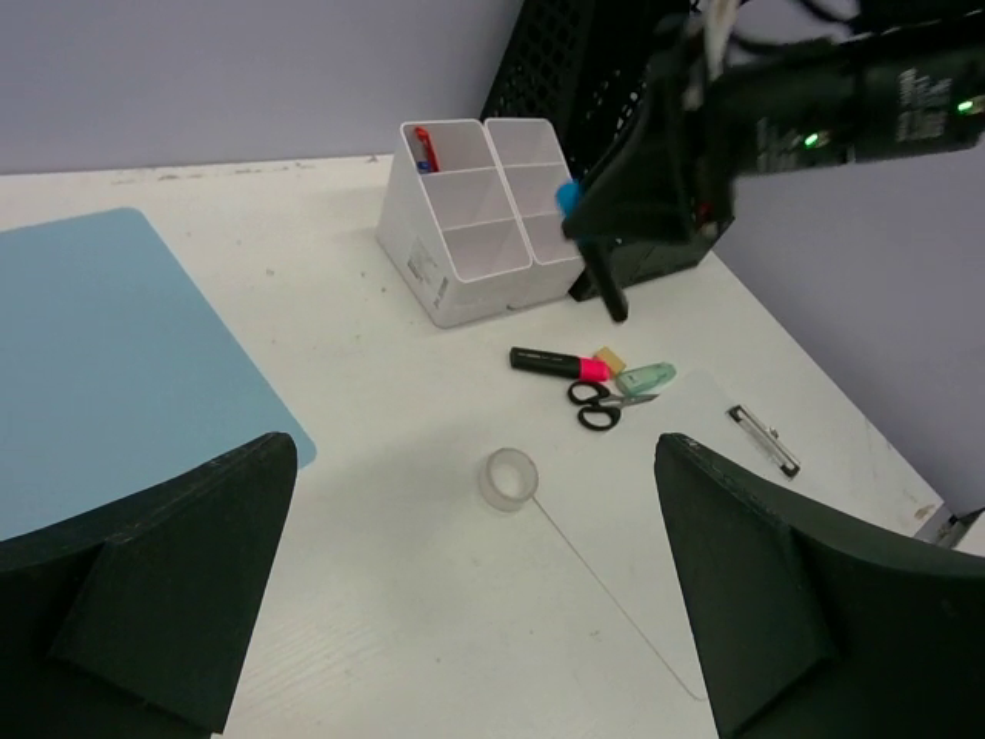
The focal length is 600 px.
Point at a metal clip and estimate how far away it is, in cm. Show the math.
Pixel: (767, 438)
Edges: (736, 405), (799, 472)
Size in pixels = √((799 - 736)² + (472 - 405)²) = 92 px
Physical size ≈ 9.8 cm
Distance from the camera = focal length × physical size / size in pixels = 600 × 9.8 / 92 = 63.9 cm
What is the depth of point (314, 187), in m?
0.660
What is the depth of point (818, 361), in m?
0.850
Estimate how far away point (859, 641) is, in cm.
6.6
